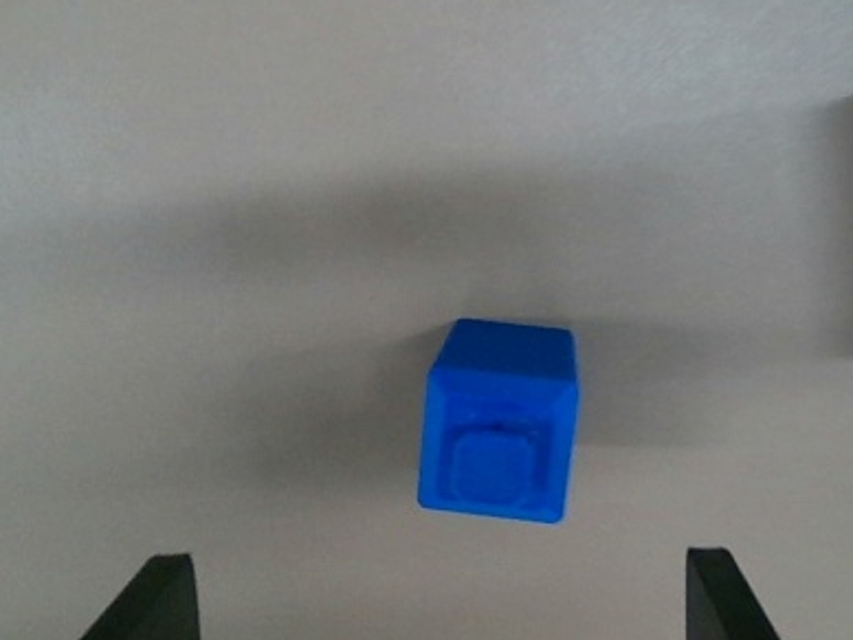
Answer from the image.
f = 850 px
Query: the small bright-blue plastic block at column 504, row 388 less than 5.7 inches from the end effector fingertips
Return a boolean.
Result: true
